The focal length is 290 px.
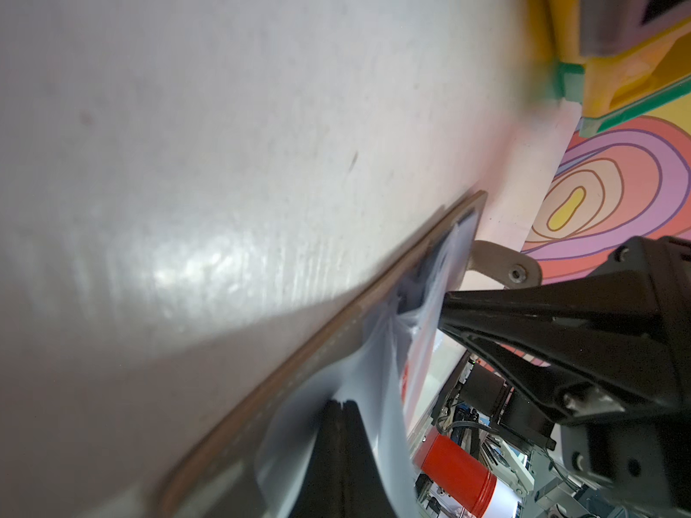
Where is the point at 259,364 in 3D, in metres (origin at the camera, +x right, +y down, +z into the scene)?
(-0.019, 0.021, 0.063)

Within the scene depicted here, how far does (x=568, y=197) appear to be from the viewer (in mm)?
615

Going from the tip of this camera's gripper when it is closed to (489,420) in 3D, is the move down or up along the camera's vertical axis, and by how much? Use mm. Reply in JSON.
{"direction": "down", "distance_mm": 180}

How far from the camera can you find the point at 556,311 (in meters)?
0.127

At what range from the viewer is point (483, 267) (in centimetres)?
17.7

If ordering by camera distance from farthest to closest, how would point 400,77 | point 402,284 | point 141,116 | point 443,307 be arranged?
point 443,307
point 402,284
point 400,77
point 141,116

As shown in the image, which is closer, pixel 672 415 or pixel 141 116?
pixel 141 116

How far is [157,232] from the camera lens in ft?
0.117

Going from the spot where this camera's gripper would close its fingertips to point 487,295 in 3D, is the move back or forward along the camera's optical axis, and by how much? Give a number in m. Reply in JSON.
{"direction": "forward", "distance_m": 0.045}

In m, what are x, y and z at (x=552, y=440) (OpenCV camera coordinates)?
(0.271, 0.222, 0.389)

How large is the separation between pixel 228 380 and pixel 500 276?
16.3 centimetres

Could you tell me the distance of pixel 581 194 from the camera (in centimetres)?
60.3

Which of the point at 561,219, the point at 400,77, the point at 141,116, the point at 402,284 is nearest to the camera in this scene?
the point at 141,116

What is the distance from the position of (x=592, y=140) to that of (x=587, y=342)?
65.1cm

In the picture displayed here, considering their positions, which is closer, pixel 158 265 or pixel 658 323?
pixel 158 265

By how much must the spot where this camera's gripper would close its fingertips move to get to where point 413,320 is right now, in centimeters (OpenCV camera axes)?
(2.8, -2.9, 1.2)

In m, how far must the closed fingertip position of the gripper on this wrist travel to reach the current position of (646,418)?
0.125

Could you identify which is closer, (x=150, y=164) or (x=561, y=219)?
(x=150, y=164)

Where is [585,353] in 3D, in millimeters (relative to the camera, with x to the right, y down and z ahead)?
(92, 34, 113)

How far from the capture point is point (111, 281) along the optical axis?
0.111 ft

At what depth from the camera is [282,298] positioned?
2.38 inches

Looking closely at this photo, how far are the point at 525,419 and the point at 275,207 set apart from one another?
495 millimetres

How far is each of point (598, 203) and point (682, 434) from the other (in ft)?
2.056

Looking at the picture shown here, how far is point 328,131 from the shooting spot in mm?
50

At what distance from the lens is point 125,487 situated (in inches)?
1.87

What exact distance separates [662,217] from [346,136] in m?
0.756

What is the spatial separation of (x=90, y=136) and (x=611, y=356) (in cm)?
15.5
